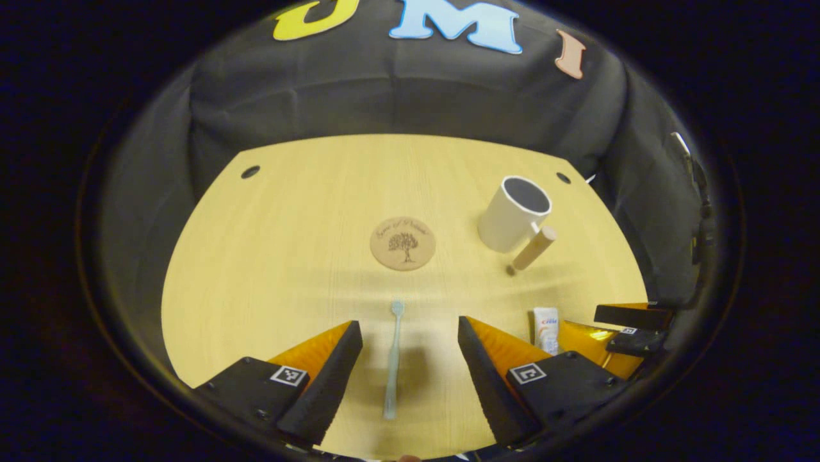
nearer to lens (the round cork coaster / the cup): The cup
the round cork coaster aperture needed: 3.9 inches
